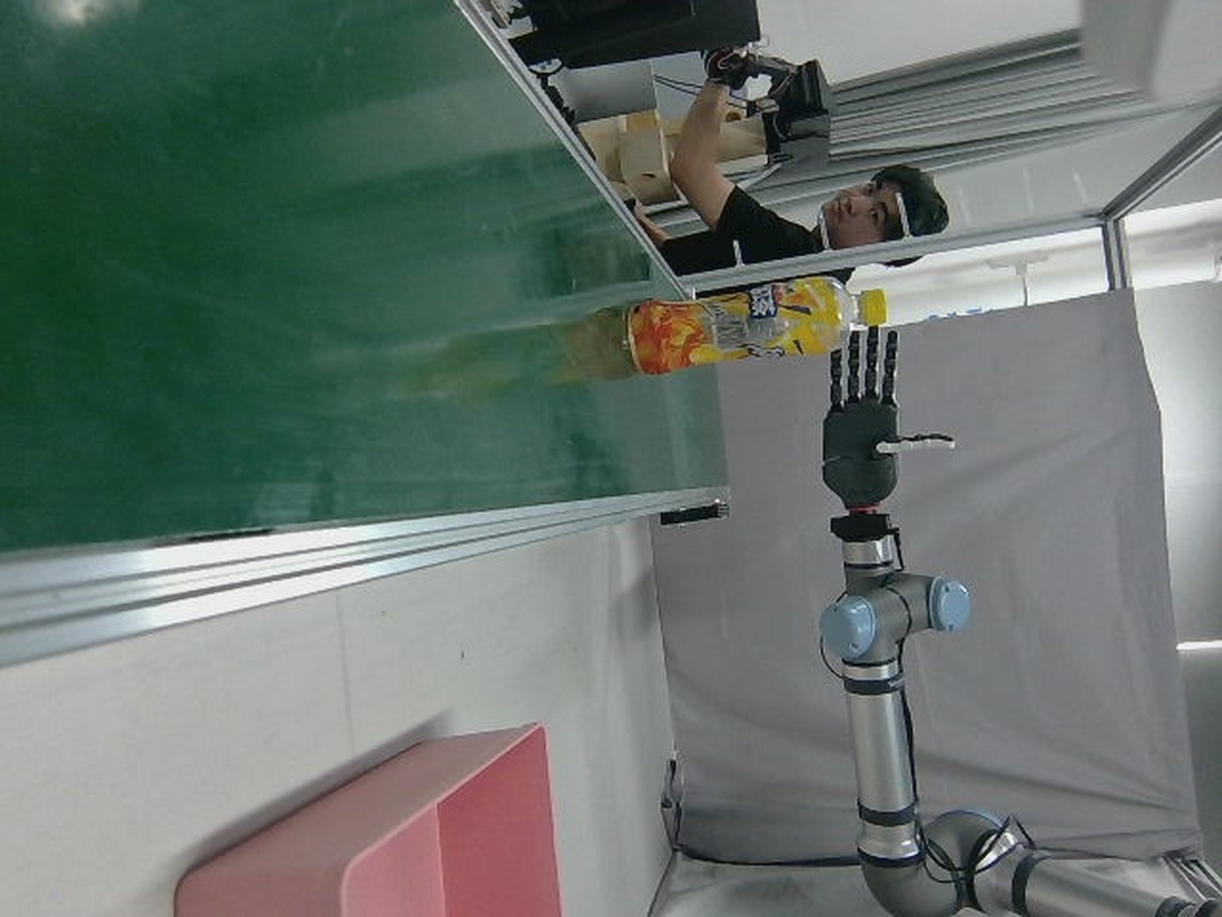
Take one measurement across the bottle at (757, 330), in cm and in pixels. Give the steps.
Actual span ~ 6.3 cm
Edges: (752, 288), (761, 356)
Span in the image = sqrt((761 - 752)**2 + (356 - 288)**2) = 69 px
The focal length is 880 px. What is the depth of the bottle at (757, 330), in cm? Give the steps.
Distance from the camera = focal length * actual span / span in the image = 880 * 6.3 / 69 = 80.3 cm
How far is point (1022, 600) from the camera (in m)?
1.633
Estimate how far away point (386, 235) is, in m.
0.325
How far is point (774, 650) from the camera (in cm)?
175.5
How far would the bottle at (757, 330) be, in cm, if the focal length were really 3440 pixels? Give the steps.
Distance from the camera = focal length * actual span / span in the image = 3440 * 6.3 / 69 = 314.1 cm
